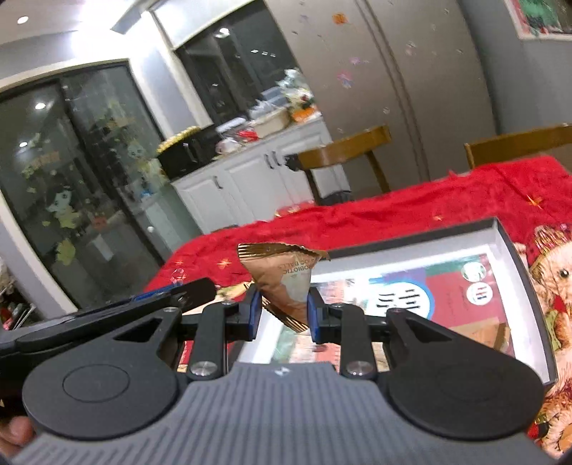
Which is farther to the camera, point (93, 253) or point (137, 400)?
point (93, 253)

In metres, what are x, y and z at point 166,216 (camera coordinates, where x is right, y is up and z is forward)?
(-1.020, 0.088, 2.168)

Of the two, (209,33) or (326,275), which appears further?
(209,33)

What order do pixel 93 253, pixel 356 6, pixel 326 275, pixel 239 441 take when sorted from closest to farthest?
pixel 239 441 < pixel 326 275 < pixel 356 6 < pixel 93 253

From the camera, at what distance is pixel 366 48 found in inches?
39.43

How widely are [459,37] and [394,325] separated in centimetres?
146.7

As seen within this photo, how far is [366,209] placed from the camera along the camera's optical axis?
46.0 centimetres

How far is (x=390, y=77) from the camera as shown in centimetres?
105.3

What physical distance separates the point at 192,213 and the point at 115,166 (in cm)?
79.9

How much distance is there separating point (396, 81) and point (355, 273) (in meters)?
1.132

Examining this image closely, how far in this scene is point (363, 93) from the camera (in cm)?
113.3

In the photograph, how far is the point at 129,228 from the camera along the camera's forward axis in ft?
5.855

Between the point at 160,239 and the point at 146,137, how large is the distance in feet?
3.087

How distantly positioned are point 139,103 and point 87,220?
125.6 centimetres

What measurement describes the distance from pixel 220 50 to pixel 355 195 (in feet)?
5.534

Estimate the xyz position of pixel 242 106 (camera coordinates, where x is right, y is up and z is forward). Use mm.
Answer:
(-353, 1039, 2116)

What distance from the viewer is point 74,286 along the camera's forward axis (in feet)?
4.089

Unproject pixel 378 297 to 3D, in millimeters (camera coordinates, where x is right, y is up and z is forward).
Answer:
(113, -83, 295)

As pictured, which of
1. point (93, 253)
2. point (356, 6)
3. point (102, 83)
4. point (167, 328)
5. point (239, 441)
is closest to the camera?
point (239, 441)

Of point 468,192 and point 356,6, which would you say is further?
point 356,6

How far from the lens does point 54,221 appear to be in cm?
119.4

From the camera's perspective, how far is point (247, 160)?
1.855m

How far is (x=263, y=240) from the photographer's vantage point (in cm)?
55.0
